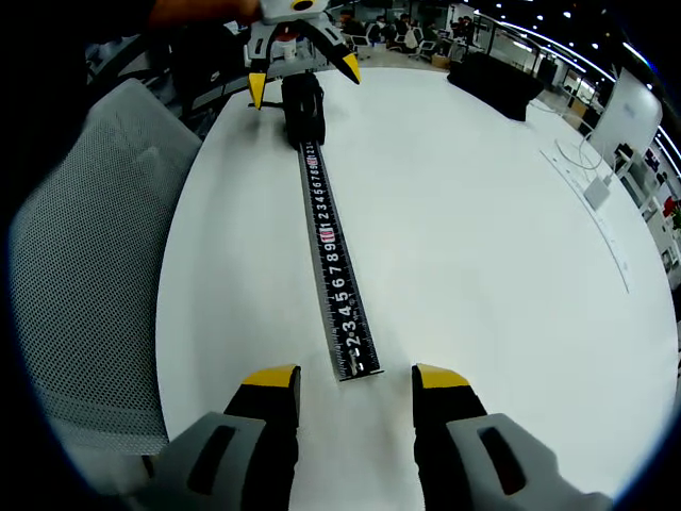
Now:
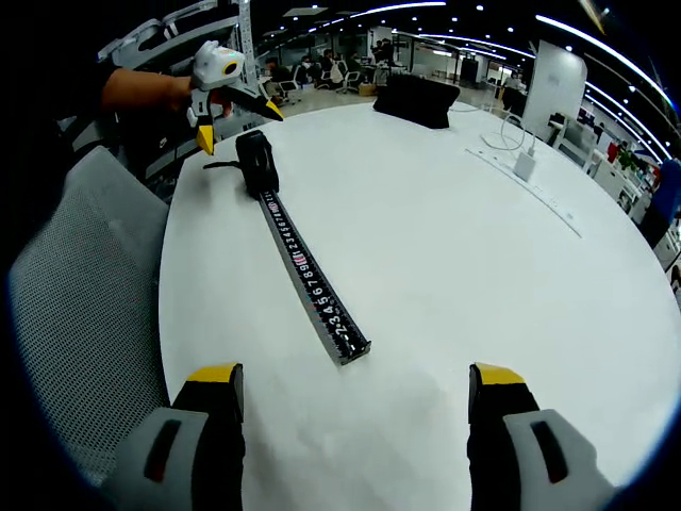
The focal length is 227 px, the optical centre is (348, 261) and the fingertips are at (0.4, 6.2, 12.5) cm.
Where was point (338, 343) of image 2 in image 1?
[345, 358]
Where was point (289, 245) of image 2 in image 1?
[319, 213]
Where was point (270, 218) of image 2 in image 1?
[305, 175]
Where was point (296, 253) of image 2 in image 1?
[324, 226]
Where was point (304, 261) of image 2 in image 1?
[332, 238]
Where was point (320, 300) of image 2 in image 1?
[339, 296]
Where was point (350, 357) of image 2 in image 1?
[354, 376]
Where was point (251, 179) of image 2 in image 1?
[293, 125]
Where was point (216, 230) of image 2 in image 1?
[245, 175]
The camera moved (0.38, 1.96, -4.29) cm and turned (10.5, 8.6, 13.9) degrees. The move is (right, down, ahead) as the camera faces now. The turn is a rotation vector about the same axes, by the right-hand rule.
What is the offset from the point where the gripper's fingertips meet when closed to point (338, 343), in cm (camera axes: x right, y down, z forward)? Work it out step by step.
Match in image 1: (345, 358)
Lens distortion: small
Without the rotation = (345, 358) rotated by (-10.5, -8.6, -13.9) degrees = (340, 414)
Disparity in y = 414 - 343 = 71 px
Pixels from centre = 414 - 261 = 153 px
Depth = (focal length * move down - pixels from centre * move ahead) / disparity = (227 * 1.96 - 153 * (-4.29)) / 71 = (444.92 - (-656.37)) / 71 = 1101.29 / 71 = 15.5 cm
Right of the camera: about -0.7 cm
Down from the camera: about 5.9 cm
From the fingertips = (right, down, depth) - fingertips = (-0.7, 5.9, 15.5) - (0.4, 6.2, 12.5) = (-1.1, -0.3, 3.0) cm
If I closed now, would that point be between the fingertips? no
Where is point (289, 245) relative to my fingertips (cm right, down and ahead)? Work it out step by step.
Match in image 1: (319, 213)
Lens distortion: small
Without the rotation = (319, 213) rotated by (-10.5, -8.6, -13.9) degrees = (279, 267)
Disparity in y = 267 - 245 = 22 px
Pixels from centre = 267 - 261 = 6 px
Depth = (focal length * move down - pixels from centre * move ahead) / disparity = (227 * 1.96 - 6 * (-4.29)) / 22 = (444.92 - (-25.74)) / 22 = 470.66 / 22 = 21.4 cm
Right of the camera = (x - centre x) * depth / focal length = (289 - 348) * 21.4 / 227 = -5.6 cm
Down from the camera = (y - centre y) * depth / focal length = (245 - 261) * 21.4 / 227 = -1.5 cm
From the fingertips = (right, down, depth) - fingertips = (-5.6, -1.5, 21.4) - (0.4, 6.2, 12.5) = (-6.0, -7.7, 8.9) cm
If I closed now, would that point be between the fingertips? no
